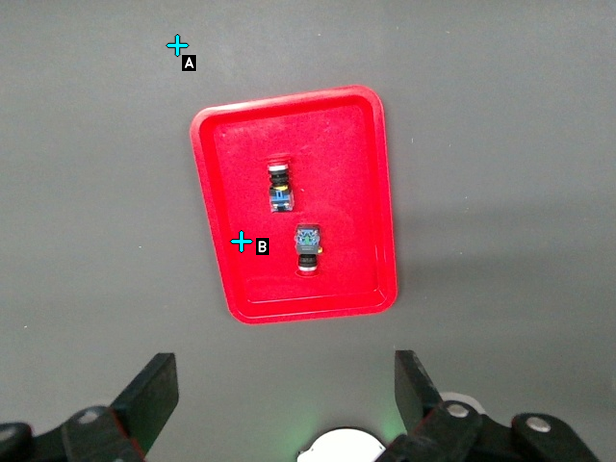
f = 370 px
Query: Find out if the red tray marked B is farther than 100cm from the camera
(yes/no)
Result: No.
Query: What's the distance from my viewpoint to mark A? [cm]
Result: Seen from the camera, mark A lies at a depth of 50.7cm.
